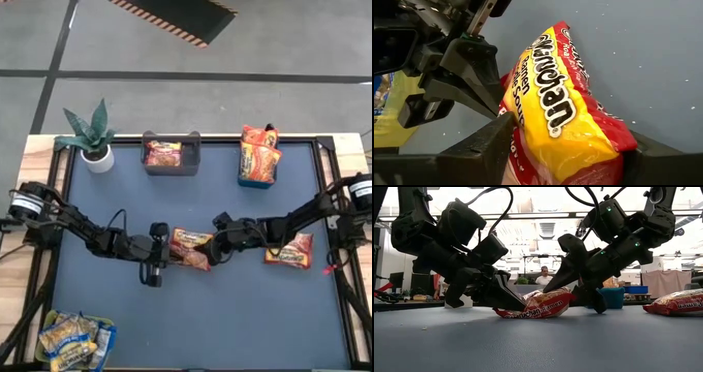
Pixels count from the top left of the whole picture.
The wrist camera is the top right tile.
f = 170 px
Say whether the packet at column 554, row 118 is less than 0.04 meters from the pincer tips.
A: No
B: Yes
B
